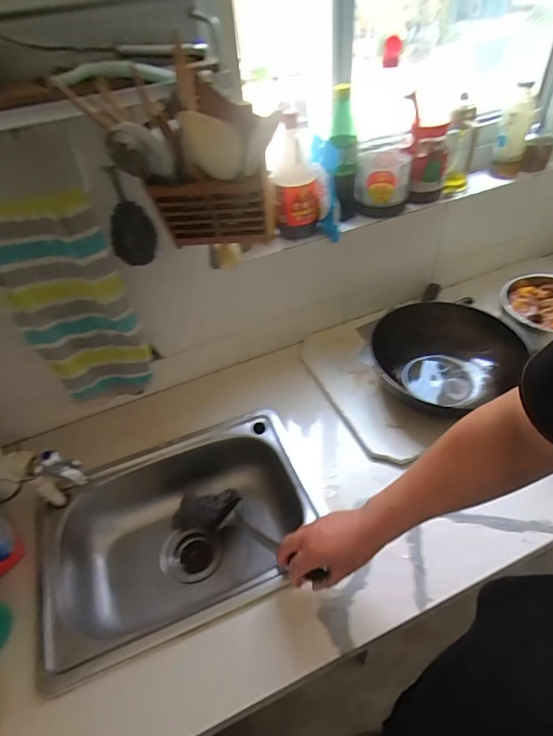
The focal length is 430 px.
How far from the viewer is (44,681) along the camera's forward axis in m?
0.583

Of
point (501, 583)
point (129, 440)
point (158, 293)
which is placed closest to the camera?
point (501, 583)

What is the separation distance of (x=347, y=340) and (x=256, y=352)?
0.213 meters

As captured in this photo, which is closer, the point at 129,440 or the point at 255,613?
the point at 255,613

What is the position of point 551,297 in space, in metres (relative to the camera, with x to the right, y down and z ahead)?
(0.601, -0.155, 0.947)

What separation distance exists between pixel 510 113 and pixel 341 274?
1.619 ft

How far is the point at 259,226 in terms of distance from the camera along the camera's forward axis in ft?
1.928

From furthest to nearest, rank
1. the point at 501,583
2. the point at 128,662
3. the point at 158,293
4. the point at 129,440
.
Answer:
the point at 129,440 → the point at 158,293 → the point at 128,662 → the point at 501,583

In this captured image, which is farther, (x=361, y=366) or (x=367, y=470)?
(x=361, y=366)

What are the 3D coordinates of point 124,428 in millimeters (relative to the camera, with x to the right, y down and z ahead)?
(-322, 127, 918)

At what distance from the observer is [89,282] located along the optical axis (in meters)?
0.588

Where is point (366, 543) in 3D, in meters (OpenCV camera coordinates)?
(0.112, 0.219, 0.541)

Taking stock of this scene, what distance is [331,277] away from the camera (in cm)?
95.0

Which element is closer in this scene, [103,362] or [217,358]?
[103,362]

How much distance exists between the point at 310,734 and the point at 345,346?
98.1cm

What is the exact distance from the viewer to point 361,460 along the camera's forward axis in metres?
0.789

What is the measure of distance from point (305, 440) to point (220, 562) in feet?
1.884

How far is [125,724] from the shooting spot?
0.548 m

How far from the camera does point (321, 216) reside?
0.866 meters

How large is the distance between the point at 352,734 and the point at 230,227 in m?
1.250

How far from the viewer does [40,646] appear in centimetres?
62.8

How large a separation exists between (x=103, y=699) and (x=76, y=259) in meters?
0.574

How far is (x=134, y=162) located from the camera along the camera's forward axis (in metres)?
0.481
